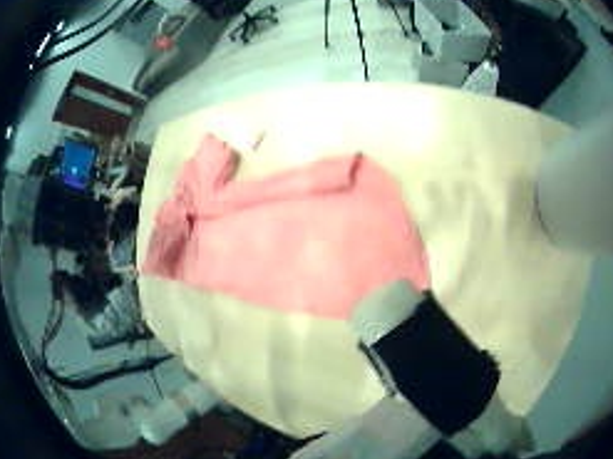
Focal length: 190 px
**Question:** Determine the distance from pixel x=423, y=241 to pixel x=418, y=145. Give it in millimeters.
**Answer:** From pixel x=423, y=241 to pixel x=418, y=145 it is 136 millimeters.

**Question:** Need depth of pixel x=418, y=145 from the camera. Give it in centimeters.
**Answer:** Pixel x=418, y=145 is at a depth of 21.4 centimeters.

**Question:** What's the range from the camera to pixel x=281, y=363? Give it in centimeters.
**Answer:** The distance between the lens and pixel x=281, y=363 is 30.7 centimeters.

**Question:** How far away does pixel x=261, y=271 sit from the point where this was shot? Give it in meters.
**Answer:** From the viewpoint of this photo, pixel x=261, y=271 is 0.300 meters away.

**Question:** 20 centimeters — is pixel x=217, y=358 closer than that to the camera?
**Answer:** no

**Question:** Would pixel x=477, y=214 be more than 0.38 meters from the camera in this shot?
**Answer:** no

